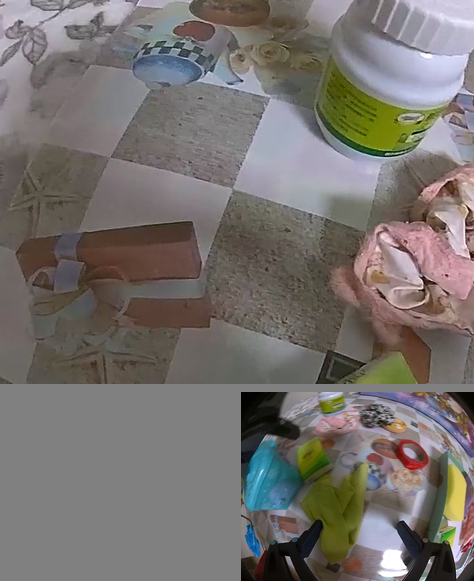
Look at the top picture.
- point <294, 22> rearward offset from point <298, 327>: 0.085 meters.
- distance from camera to the pink scrunchie at <429, 254>: 0.151 meters.
- depth reading for point <420, 236>: 0.152 meters.
- the green label at <377, 115> distance from lens: 0.159 meters.
- depth order point <310, 286> vs point <451, 78> - farther: Point <310, 286>.
- point <146, 257> depth: 0.181 meters.
- viewer distance to point <268, 153>: 0.204 meters.
